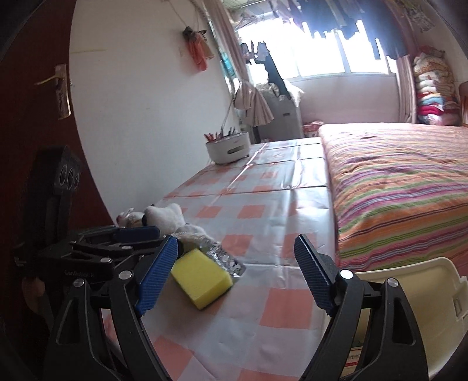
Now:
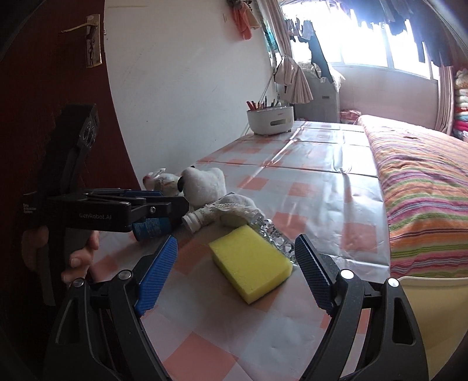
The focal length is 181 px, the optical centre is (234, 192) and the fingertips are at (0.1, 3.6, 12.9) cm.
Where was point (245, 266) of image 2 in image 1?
[193, 280]
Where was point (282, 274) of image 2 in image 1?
[221, 284]
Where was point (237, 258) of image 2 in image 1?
[188, 275]
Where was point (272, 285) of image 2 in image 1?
[217, 294]
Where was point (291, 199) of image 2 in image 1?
[240, 221]
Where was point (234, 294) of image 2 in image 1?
[189, 304]
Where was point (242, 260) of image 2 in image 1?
[191, 276]
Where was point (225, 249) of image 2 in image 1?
[179, 269]
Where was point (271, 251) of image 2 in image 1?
[214, 267]
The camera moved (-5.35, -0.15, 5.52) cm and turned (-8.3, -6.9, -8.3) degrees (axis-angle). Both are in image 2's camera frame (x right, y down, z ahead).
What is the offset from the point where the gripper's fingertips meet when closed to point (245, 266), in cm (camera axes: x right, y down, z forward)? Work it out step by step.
Same point in image 1: (193, 280)
Lens distortion: too large to triangulate
Depth by eye ≈ 18.0 cm
Right of the camera ≈ 1.1 cm
Down from the camera ≈ 7.9 cm
Offset = (right, down, depth) - fingertips = (1.1, 7.9, 18.0) - (0.1, 3.6, 12.9) = (1.0, 4.3, 5.1) cm
Between the fingers? no
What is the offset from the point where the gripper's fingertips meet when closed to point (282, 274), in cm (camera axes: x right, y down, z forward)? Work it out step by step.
Same point in image 1: (221, 284)
Lens distortion: too large to triangulate
Depth by eye ≈ 16.8 cm
Right of the camera ≈ 4.9 cm
Down from the camera ≈ 8.5 cm
Offset = (right, down, depth) - fingertips = (4.9, 8.5, 16.8) - (0.1, 3.6, 12.9) = (4.8, 4.9, 3.9) cm
Between the fingers? no
